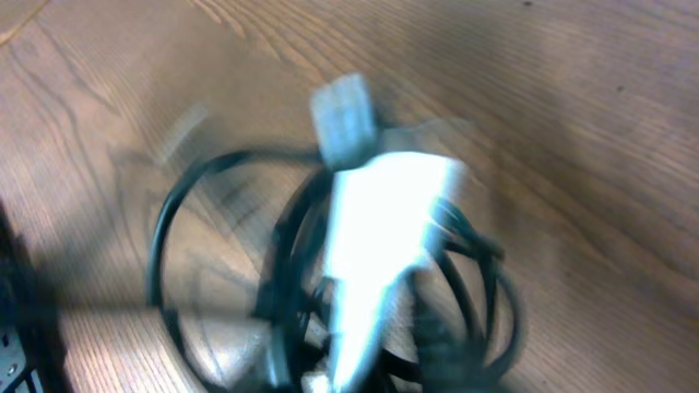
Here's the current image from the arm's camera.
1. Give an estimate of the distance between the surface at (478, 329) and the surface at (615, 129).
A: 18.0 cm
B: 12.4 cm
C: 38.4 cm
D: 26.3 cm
A
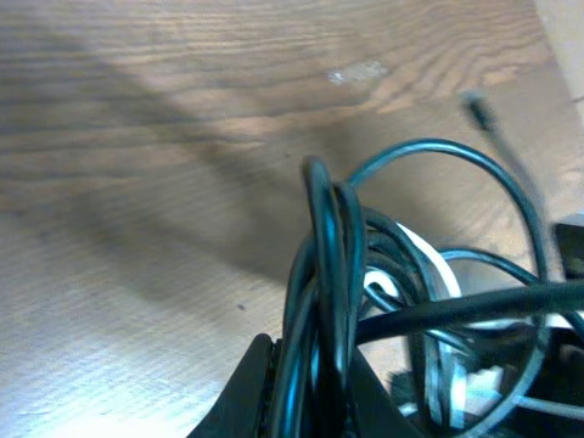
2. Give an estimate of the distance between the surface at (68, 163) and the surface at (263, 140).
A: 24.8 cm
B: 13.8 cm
B
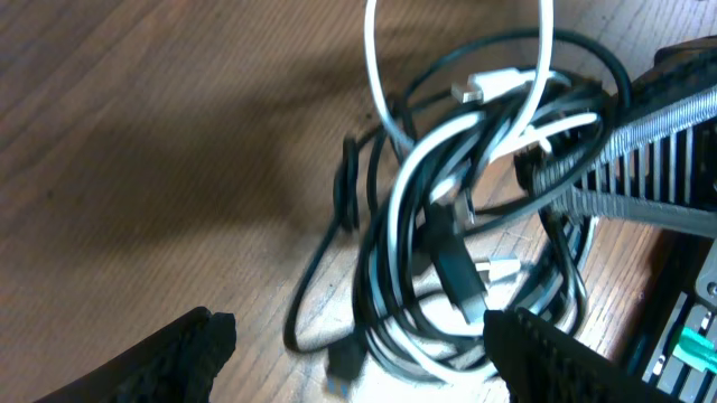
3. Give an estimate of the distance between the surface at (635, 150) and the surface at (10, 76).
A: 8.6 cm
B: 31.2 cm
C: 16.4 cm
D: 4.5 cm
B
